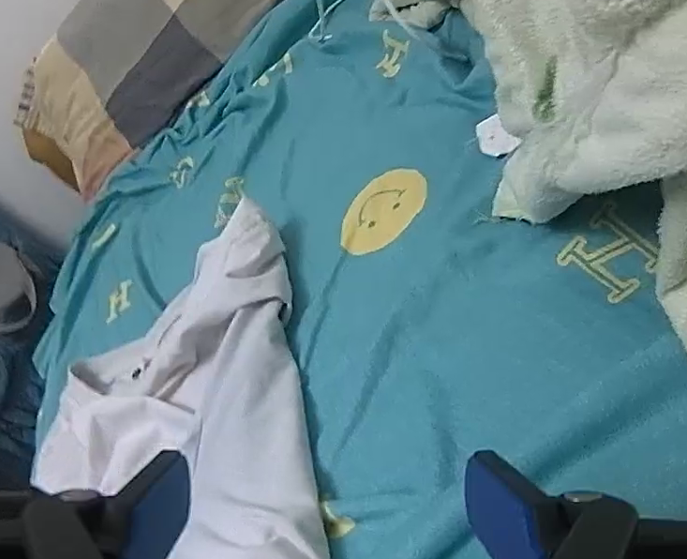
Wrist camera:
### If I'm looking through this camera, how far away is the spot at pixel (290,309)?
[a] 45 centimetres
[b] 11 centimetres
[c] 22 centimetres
a

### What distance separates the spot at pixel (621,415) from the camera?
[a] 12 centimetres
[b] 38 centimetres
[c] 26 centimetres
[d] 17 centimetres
c

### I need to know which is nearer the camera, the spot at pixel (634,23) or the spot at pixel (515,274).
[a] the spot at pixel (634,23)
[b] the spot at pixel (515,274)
a

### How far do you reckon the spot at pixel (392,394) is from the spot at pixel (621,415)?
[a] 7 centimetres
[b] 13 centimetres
b

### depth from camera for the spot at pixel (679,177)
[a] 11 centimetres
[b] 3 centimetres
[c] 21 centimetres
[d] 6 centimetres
c

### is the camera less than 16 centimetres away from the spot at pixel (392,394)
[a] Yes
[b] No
b

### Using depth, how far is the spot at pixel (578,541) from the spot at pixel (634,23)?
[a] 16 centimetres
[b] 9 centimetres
a

